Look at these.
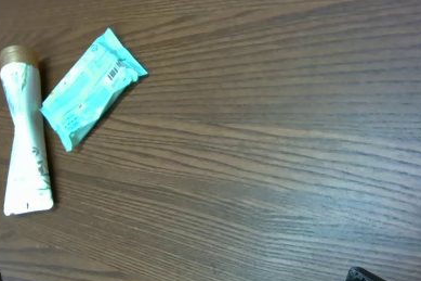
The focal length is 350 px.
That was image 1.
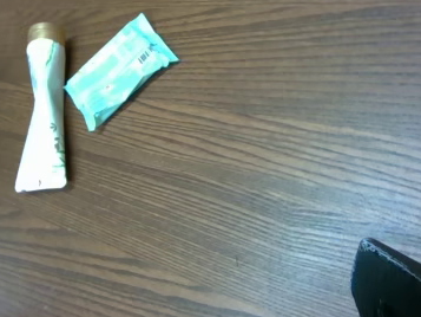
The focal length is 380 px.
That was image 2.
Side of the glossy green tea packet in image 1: left.
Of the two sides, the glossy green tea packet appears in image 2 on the left.
